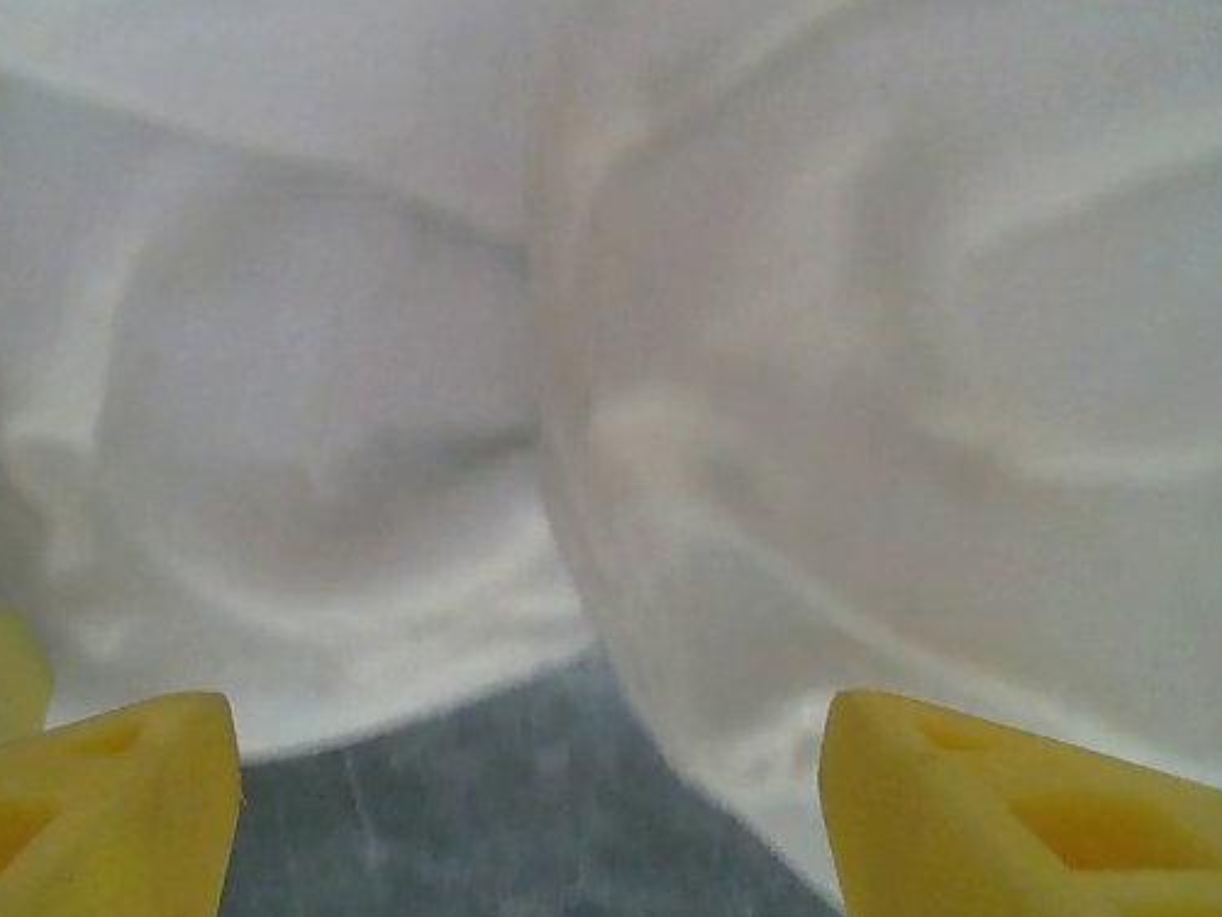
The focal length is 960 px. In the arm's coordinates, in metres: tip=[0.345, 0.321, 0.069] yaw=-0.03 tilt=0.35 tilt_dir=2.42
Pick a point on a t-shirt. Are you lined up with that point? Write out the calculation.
T-shirt: pixel (832, 167)
Where the gripper would land: (616, 551)
Error right in the image ~ 0.026 m
Error up in the image ~ 0.054 m
Image right, in the arm's axes = (cos(yaw), sin(yaw)) = (cos(-0.03), sin(-0.03)) = (1.000, -0.030)
Image up, in the arm's axes = (-sin(yaw), cos(yaw)) = (0.030, 1.000)
Move = error right * image right + error up * image up = 0.026 * (1.000, -0.030) + 0.054 * (0.030, 1.000) = (0.028, 0.053) m
New position = tip + move = (0.345, 0.321) + (0.028, 0.053) = (0.373, 0.374) m
Length of the move = sqrt(0.028**2 + 0.053**2) = 0.060 m
Lined up (within 0.02 m)? 0.060 >= 0.02, so no
